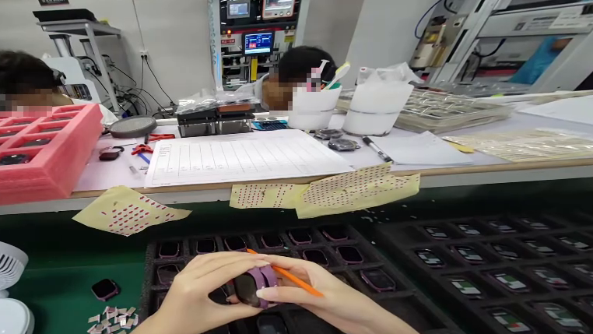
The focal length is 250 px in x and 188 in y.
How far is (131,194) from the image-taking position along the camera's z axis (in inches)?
12.08

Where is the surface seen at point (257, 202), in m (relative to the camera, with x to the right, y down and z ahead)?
(-0.058, 0.074, 0.395)

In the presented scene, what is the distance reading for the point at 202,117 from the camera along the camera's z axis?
0.529 metres

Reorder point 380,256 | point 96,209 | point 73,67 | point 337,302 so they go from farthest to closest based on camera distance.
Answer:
point 73,67
point 380,256
point 96,209
point 337,302

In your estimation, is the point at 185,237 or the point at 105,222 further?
the point at 185,237

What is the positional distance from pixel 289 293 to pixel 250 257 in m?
0.054

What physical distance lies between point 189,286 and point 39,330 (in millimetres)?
358

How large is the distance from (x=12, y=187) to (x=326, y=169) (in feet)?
1.376

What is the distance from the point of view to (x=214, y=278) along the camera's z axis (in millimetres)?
199

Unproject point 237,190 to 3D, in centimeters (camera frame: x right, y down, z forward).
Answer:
(-8.2, 4.3, 36.3)

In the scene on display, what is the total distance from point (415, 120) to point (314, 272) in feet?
1.609

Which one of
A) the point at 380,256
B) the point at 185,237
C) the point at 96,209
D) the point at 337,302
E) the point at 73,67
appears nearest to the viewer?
the point at 337,302

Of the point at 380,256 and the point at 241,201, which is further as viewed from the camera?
the point at 380,256

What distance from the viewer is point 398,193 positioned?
0.470 metres

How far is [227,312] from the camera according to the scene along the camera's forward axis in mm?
201

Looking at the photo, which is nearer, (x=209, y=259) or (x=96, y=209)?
(x=209, y=259)

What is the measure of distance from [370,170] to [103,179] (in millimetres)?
399

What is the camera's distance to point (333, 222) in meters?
0.613

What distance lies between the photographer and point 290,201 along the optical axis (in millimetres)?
413

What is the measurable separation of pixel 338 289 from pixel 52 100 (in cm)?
125.0

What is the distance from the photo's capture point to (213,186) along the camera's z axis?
339 mm

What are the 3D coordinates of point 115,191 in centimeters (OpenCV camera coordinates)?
(-24.7, 4.0, 29.0)

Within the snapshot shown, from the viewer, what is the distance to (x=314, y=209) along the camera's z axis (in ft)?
1.471
